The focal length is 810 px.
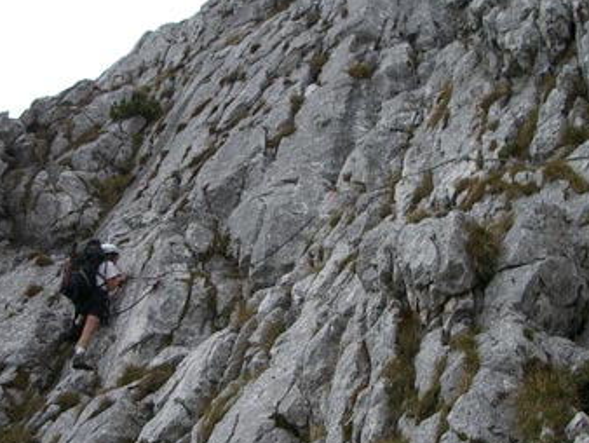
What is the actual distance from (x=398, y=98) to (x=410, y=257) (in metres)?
13.3

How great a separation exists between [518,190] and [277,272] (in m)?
8.51

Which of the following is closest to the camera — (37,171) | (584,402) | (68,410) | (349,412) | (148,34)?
(584,402)

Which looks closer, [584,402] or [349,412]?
[584,402]

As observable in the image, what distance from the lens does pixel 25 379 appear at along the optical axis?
82.7 feet

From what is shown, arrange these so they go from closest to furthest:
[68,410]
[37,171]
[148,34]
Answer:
1. [68,410]
2. [37,171]
3. [148,34]

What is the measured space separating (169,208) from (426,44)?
37.9 ft

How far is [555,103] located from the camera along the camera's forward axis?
2101 cm

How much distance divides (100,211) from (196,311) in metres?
10.7

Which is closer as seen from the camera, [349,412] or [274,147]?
[349,412]

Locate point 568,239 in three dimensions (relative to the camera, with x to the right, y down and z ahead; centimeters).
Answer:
(544, 37, 1665)

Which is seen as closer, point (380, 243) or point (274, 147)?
point (380, 243)

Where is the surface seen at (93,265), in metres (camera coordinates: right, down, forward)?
(-6.67, 1.47, 26.56)

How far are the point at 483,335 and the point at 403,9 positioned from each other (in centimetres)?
2167

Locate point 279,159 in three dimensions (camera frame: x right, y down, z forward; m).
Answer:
(-0.54, -2.19, 28.96)

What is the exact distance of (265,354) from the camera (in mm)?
19775

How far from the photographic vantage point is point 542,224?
16.6 metres

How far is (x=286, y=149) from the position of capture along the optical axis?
29241 millimetres

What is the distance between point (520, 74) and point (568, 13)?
6.50 feet

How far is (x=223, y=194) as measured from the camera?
29.0m

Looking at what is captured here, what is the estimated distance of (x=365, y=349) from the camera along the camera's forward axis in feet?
54.9

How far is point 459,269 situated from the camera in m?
15.9

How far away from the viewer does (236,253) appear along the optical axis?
26.4m
